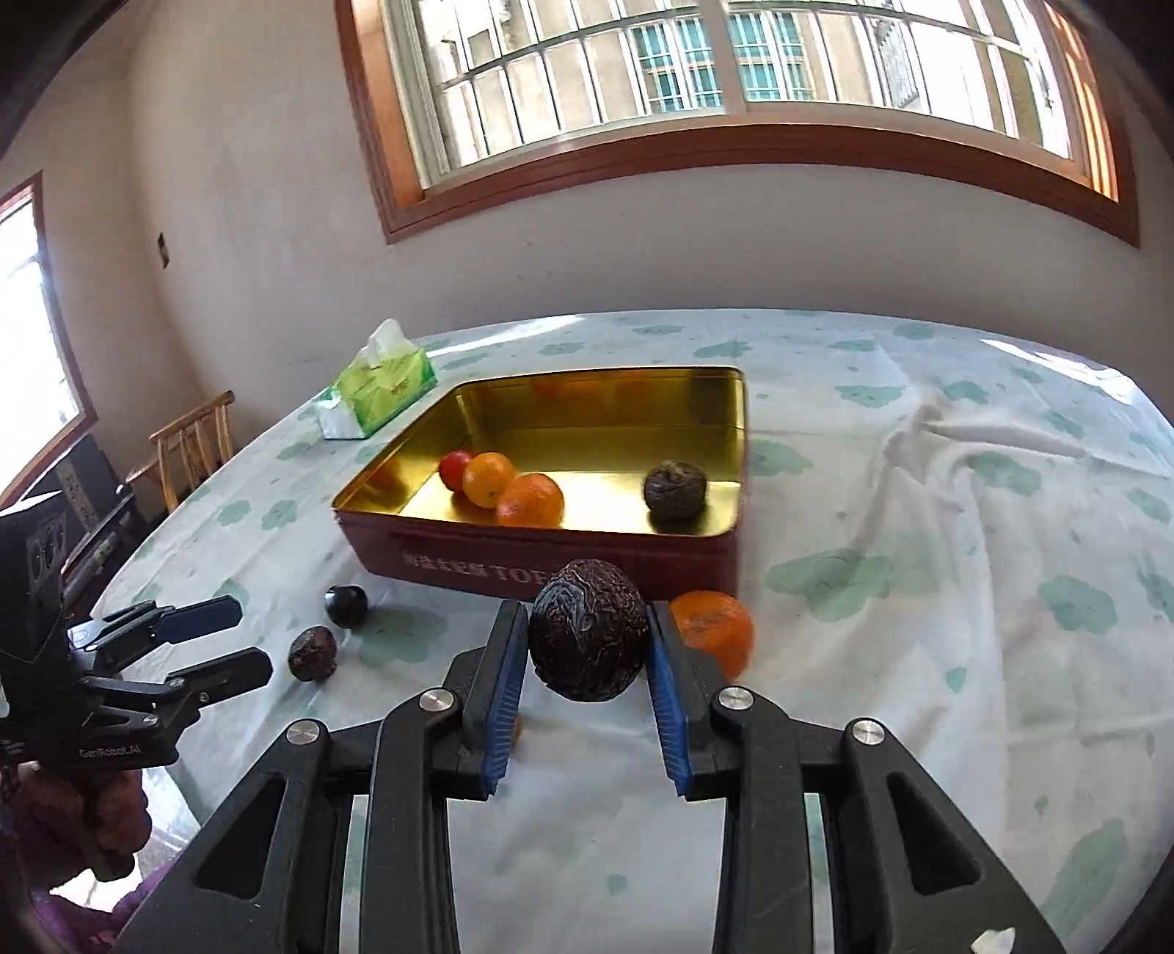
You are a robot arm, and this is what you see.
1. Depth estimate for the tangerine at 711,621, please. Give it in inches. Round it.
6 inches
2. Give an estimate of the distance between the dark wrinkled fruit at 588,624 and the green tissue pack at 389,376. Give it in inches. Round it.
18 inches
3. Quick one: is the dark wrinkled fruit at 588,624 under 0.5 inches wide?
no
